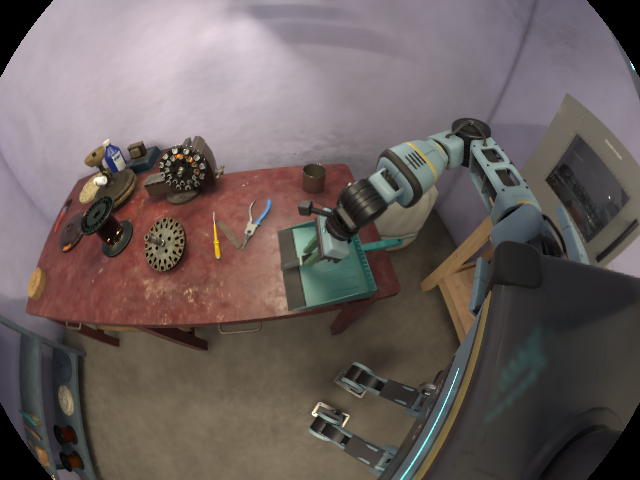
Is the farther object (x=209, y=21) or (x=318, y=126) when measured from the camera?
(x=318, y=126)

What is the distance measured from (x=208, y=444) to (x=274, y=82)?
188.9cm

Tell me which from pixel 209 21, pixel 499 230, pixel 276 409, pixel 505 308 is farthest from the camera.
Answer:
pixel 276 409

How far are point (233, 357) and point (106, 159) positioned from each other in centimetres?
125.8

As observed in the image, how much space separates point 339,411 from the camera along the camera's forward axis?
904mm

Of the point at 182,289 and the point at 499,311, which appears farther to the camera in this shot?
the point at 182,289

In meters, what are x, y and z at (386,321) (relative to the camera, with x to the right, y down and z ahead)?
(0.418, 0.512, 1.250)

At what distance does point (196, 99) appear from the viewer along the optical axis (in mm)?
723

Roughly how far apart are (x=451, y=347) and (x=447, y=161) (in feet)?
4.410

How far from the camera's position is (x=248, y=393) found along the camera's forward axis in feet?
3.057

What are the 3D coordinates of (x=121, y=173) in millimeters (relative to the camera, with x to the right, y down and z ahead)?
(-871, -292, 632)

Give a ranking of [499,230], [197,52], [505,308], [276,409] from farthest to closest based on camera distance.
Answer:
[276,409] → [197,52] → [499,230] → [505,308]

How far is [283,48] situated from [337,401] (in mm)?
1729

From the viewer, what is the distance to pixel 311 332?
1.179 meters

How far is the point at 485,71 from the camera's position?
29.15 inches

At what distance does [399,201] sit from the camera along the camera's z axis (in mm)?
413

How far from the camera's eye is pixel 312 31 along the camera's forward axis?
59.3cm

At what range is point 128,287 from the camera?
463mm

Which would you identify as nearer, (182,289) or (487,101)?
(182,289)

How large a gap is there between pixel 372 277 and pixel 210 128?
0.988 metres

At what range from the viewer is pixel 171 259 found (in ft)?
1.707

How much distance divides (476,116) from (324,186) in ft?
4.160

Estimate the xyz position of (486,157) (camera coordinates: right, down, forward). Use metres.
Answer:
(0.320, -0.158, 0.307)
